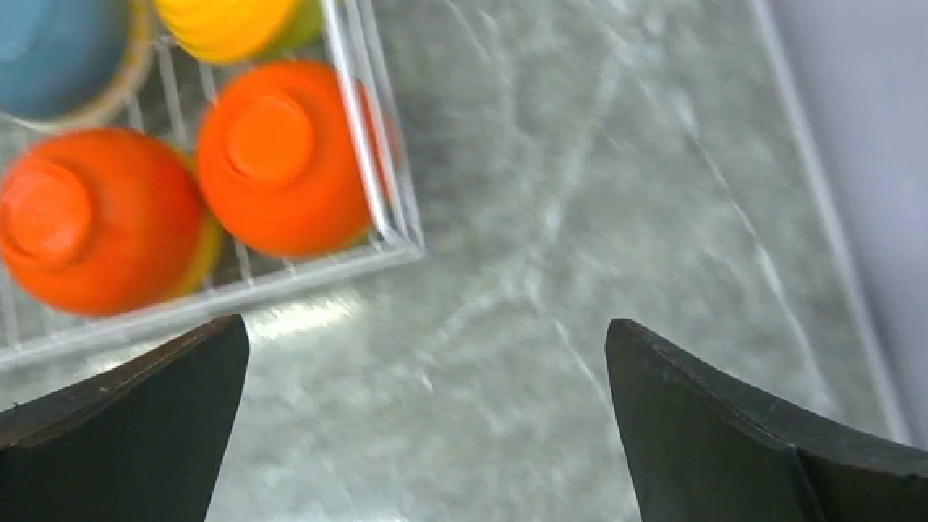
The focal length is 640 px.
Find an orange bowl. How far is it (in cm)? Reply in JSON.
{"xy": [102, 224], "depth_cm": 32.0}
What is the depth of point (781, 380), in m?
0.380
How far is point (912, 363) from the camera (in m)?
0.367
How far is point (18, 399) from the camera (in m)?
0.440
